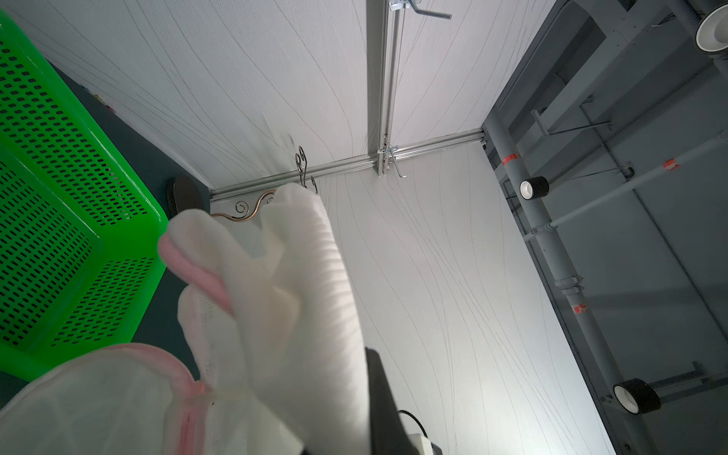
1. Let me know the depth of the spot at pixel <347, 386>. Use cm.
7.1
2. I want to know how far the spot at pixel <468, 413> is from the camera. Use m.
0.656
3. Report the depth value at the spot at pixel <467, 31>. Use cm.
54.3
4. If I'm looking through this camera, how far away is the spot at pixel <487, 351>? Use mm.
702
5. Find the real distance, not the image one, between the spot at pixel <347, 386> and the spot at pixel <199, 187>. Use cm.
85.7
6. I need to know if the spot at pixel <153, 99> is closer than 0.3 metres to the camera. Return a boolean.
False
